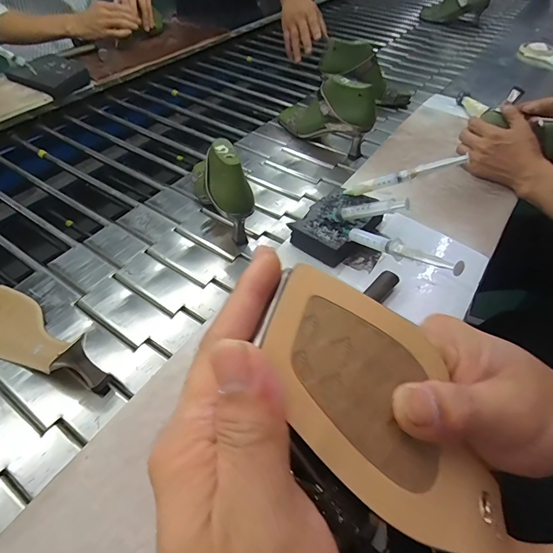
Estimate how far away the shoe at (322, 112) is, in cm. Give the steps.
Edges: (279, 113), (361, 143)
Actual span parallel to the image plane ~ 18.3 cm
Span in pixels = sqrt((361 - 279)**2 + (143 - 113)**2) = 87 px
Focal length ~ 380 px
Distance = focal length * actual span / span in pixels = 380 * 18.3 / 87 = 79.9 cm
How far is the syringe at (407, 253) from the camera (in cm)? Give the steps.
Edges: (349, 232), (463, 271)
Actual span parallel to the image plane ~ 13.8 cm
Span in pixels = sqrt((463 - 349)**2 + (271 - 232)**2) = 120 px
Distance = focal length * actual span / span in pixels = 380 * 13.8 / 120 = 43.7 cm
